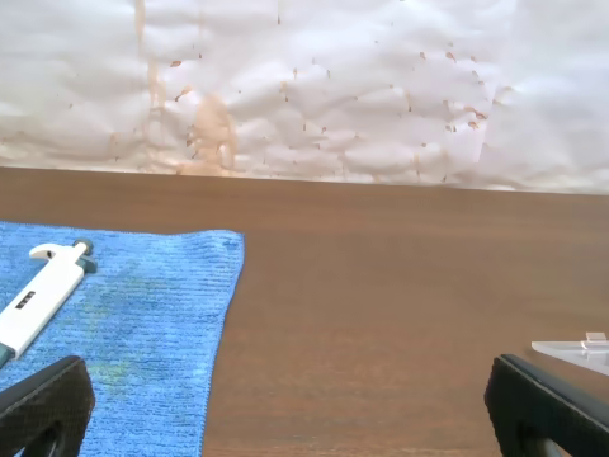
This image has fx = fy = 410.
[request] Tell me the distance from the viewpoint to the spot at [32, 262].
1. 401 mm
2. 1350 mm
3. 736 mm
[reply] 1
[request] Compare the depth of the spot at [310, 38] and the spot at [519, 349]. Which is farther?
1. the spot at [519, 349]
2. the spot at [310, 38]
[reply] 2
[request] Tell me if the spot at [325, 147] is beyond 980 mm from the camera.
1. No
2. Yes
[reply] 1
